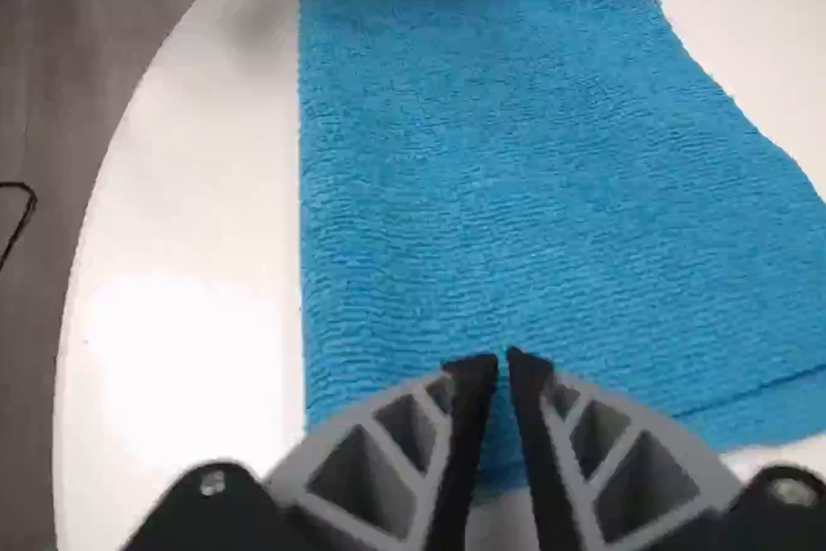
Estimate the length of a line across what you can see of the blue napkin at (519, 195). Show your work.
Real span ≈ 14.9 cm
Opposite edges: (301, 198), (814, 191)
Span in pixels = √((814 − 301)² + (198 − 191)²) = 513 px
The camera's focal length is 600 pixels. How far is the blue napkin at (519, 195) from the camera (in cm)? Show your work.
Depth = focal length × real span / span in pixels = 600 × 14.9 / 513 = 17.4 cm
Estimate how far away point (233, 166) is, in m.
0.180
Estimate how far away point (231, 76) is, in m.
0.213
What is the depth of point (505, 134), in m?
0.190
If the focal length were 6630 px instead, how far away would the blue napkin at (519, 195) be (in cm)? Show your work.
Depth = focal length × real span / span in pixels = 6630 × 14.9 / 513 = 192.6 cm
